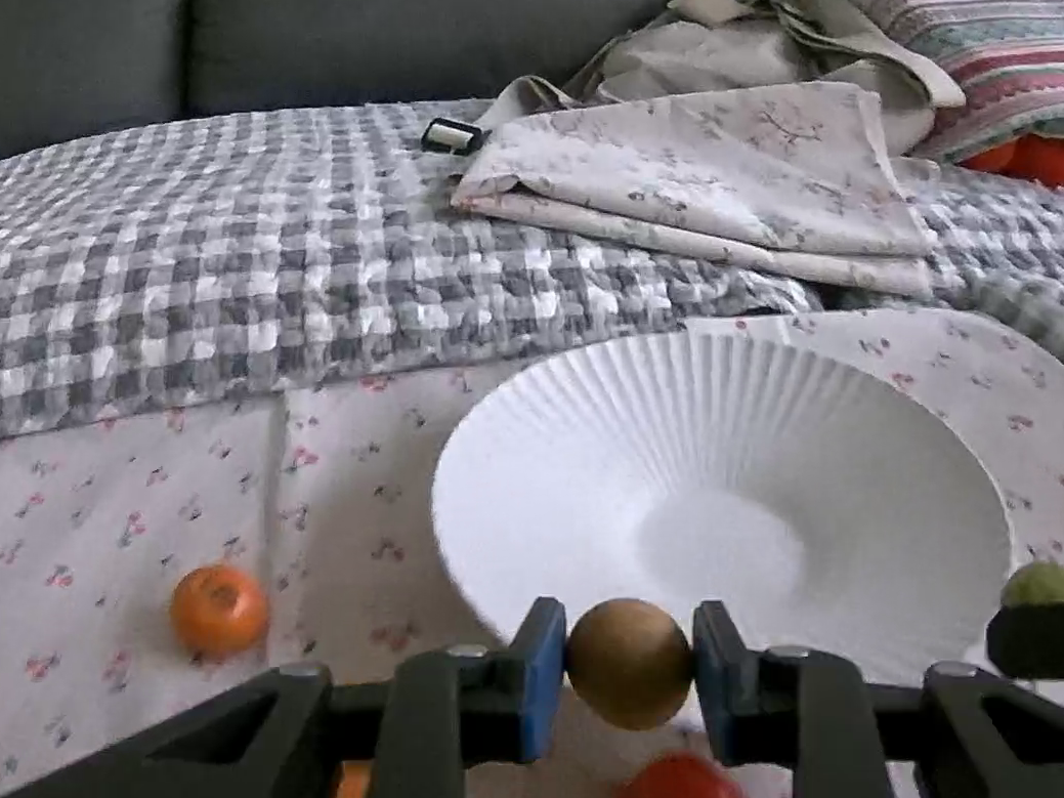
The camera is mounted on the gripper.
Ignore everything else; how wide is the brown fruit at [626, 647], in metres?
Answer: Close to 0.024 m.
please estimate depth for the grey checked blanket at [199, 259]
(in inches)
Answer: Around 15.0 in.
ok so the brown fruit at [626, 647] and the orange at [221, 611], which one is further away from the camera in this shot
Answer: The orange is further.
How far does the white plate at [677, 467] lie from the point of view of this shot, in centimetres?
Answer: The depth is 33.3 cm.
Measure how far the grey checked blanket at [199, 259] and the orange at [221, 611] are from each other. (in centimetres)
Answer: Estimated: 24.1 cm.
